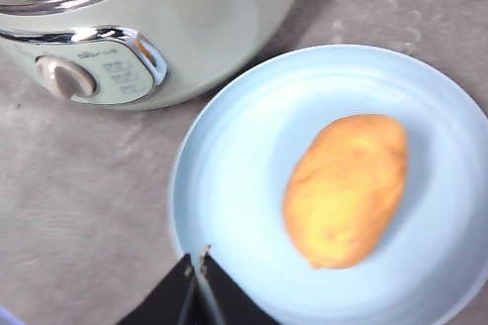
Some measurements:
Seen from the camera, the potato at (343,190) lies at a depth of 23.8 centimetres.
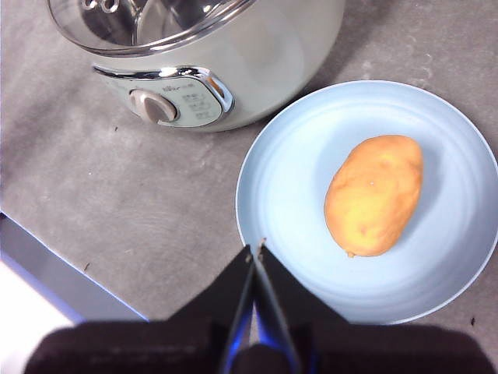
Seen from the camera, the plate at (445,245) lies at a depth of 26.3 centimetres.
